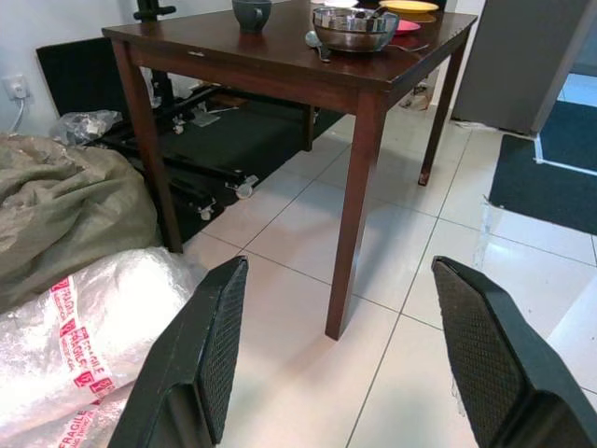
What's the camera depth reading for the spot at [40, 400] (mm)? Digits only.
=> 647
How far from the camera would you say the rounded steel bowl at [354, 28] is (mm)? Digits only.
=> 666
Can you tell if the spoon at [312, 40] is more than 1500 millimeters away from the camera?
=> No.
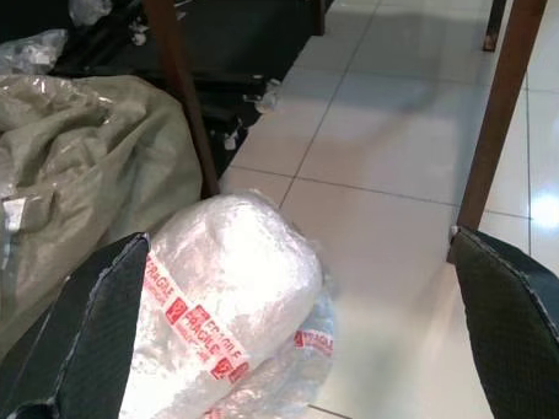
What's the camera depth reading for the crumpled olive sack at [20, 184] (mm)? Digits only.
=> 743
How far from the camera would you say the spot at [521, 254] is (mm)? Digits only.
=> 99
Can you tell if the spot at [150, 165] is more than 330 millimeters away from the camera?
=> Yes.
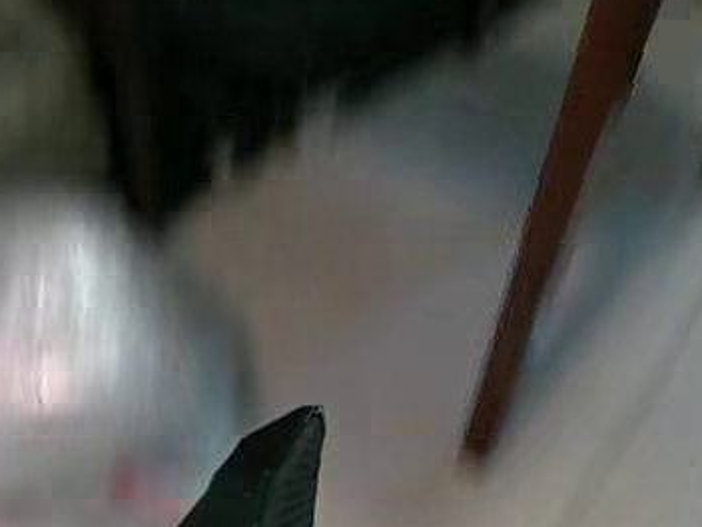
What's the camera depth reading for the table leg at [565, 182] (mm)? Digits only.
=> 668
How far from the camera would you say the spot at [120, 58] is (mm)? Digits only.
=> 994
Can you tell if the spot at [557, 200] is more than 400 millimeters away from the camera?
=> Yes.
